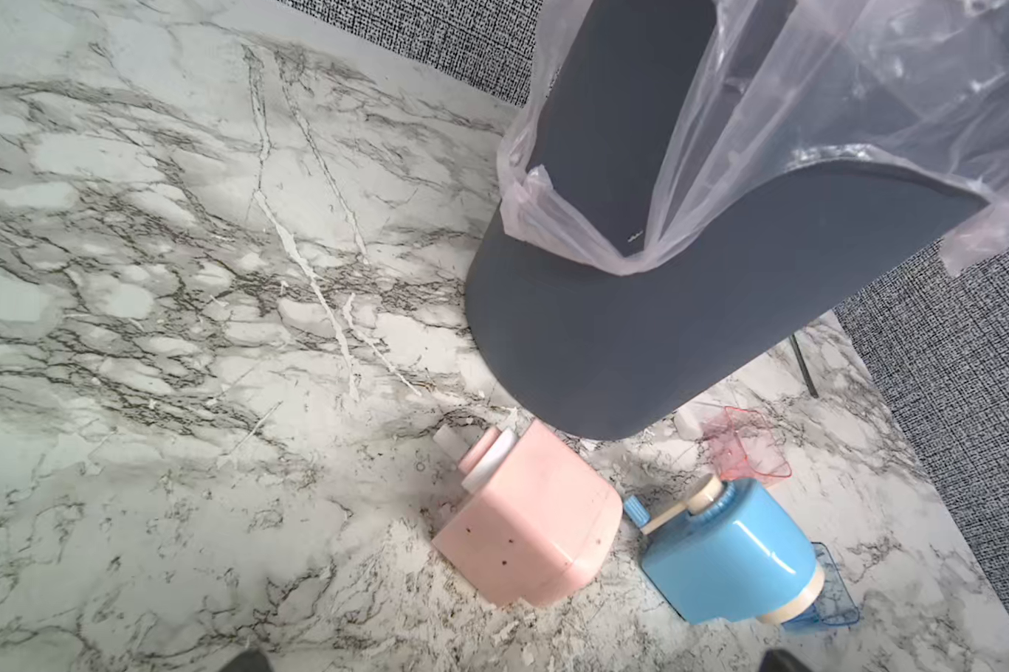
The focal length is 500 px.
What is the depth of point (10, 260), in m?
0.227
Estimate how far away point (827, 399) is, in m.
0.558
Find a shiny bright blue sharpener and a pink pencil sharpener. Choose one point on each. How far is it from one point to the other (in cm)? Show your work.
Shiny bright blue sharpener: at (732, 563), depth ≈ 27.5 cm
Pink pencil sharpener: at (525, 539), depth ≈ 21.1 cm
Offset across the image ≈ 12.1 cm
Depth offset = 27.5 - 21.1 = 6.4 cm
Straight-line distance = √(offset across the image² + depth offset²) = √(12.1² + 6.4²) = 13.7 cm
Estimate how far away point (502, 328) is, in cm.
31.1
